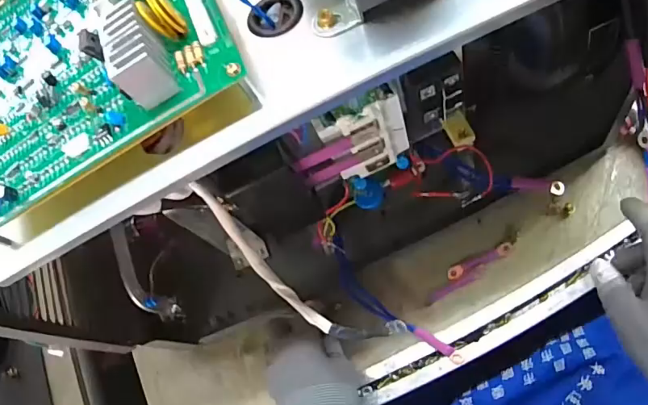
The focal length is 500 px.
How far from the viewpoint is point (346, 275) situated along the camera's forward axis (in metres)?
0.46

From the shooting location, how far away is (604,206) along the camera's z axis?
448 mm

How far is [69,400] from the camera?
522 millimetres

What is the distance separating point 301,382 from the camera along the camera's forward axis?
40.1 centimetres

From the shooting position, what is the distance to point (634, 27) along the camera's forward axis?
284mm

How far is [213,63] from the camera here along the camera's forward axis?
21.4cm

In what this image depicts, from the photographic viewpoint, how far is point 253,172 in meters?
0.32
